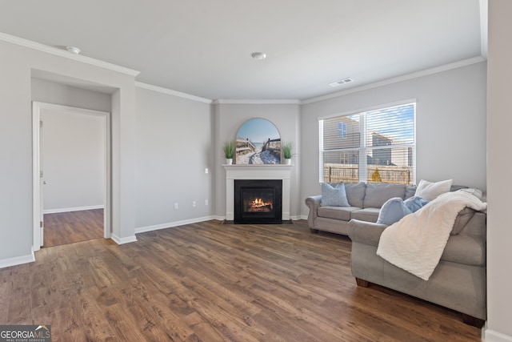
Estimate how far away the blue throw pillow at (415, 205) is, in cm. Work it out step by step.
Endpoints: (411, 212), (429, 200)
Actual size ≈ 20.9 cm
Apparent size = sqrt((429 - 411)^2 + (212 - 200)^2) = 22 px
Focal length ≈ 250 px
Distance from the camera = focal length * actual size / apparent size = 250 * 20.9 / 22 = 237.5 cm
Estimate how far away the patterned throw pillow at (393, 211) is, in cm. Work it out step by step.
Endpoints: (376, 222), (405, 203)
Actual size ≈ 31.8 cm
Apparent size = sqrt((405 - 376)^2 + (222 - 203)^2) = 35 px
Distance from the camera = focal length * actual size / apparent size = 250 * 31.8 / 35 = 227.1 cm
